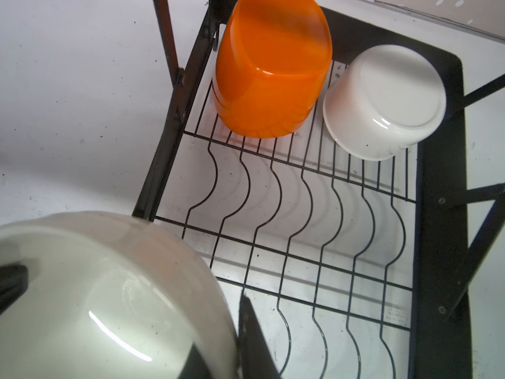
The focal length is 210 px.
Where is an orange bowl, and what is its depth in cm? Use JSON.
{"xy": [268, 75], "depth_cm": 17.0}
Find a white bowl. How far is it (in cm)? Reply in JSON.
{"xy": [387, 102], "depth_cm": 20.0}
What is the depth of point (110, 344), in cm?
11.8
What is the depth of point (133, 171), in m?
0.239
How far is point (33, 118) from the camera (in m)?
0.242
